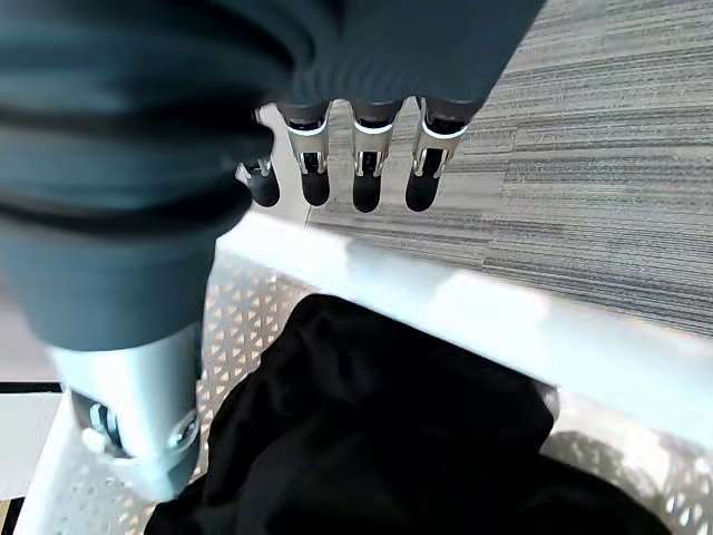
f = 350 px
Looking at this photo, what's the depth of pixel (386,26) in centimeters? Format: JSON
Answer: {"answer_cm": 6.2}
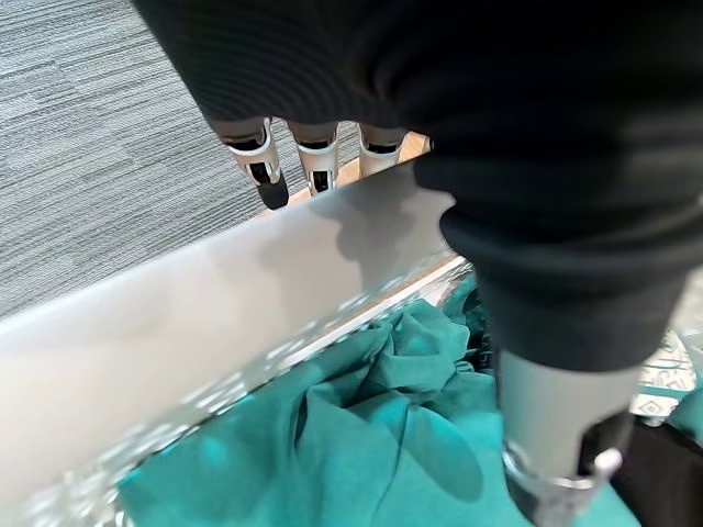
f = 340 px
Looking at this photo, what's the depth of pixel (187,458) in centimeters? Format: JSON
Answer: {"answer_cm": 12.7}
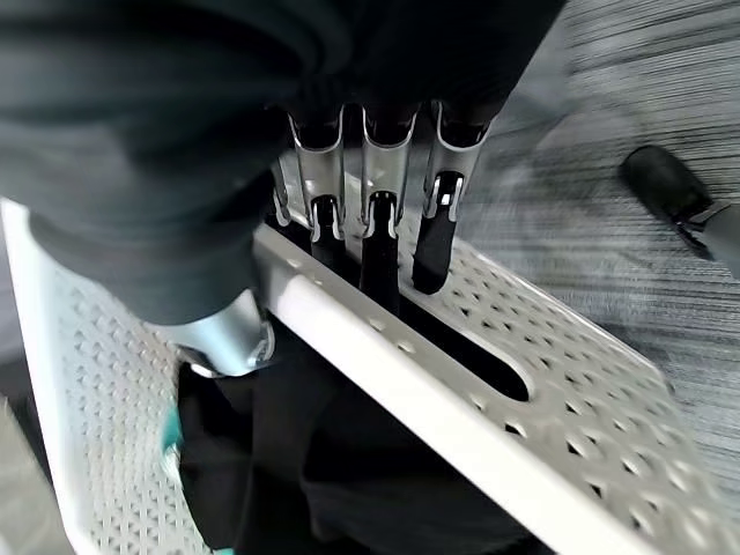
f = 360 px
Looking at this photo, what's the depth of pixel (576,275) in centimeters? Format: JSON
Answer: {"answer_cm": 59.5}
